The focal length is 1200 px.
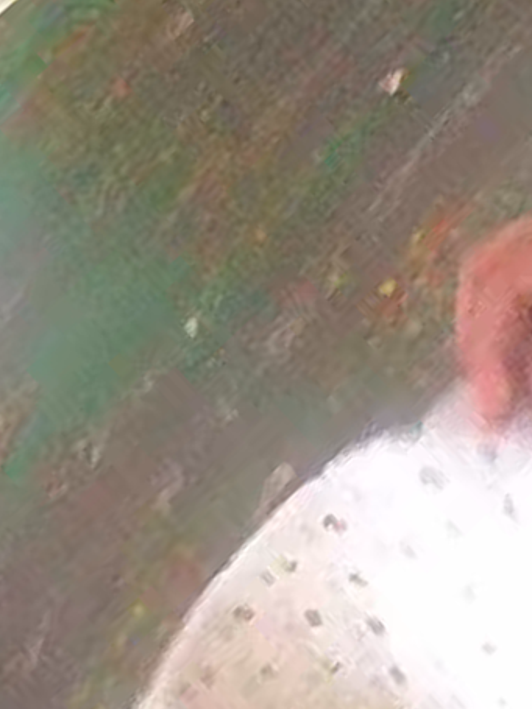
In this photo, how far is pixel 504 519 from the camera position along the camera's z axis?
16.78 inches

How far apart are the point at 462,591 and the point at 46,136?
1.526ft

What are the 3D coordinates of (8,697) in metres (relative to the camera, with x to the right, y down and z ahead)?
(-0.130, 0.173, 0.644)

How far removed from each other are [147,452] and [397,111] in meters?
0.285

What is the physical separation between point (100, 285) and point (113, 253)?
0.083ft

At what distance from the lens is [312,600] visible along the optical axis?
47.5 cm

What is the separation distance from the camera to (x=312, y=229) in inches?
29.93

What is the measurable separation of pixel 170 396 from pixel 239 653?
260 millimetres

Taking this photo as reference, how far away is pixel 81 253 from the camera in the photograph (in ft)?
2.471

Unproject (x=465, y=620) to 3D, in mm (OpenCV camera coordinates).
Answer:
(76, 100, 465)

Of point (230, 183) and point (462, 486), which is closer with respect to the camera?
point (462, 486)

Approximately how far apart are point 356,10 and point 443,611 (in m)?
0.503

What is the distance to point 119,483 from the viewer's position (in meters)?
0.691

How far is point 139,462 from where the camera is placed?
696 millimetres

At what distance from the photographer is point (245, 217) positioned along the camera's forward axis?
0.769m

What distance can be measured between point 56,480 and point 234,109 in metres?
0.280

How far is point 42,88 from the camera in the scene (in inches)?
32.05

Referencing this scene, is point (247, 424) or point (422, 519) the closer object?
point (422, 519)

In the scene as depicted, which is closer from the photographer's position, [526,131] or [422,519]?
[422,519]

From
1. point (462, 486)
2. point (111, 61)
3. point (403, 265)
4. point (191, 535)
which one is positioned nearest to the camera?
point (462, 486)

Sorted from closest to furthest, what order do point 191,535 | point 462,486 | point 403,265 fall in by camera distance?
point 462,486 → point 191,535 → point 403,265

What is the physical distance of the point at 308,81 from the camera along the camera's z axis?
814mm

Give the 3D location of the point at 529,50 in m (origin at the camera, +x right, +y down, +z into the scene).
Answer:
(0.181, -0.209, 0.803)
